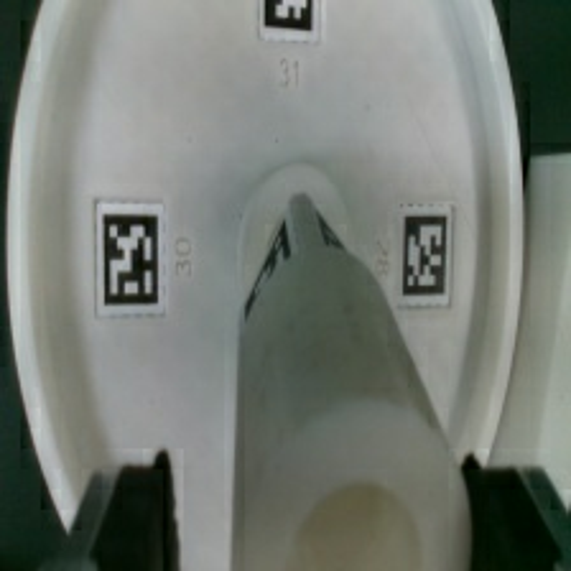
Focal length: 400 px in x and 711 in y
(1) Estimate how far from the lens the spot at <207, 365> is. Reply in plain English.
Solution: 169 millimetres or so.
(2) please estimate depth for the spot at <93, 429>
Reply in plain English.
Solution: Approximately 159 millimetres.
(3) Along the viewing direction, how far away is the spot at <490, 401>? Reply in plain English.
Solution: 186 millimetres.
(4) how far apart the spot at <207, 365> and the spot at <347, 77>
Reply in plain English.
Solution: I get 91 millimetres.
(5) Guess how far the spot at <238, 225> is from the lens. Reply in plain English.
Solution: It's 167 millimetres away.
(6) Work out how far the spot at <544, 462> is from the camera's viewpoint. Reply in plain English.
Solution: I'd estimate 174 millimetres.
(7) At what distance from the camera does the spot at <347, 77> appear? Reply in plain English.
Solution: It's about 172 millimetres away.
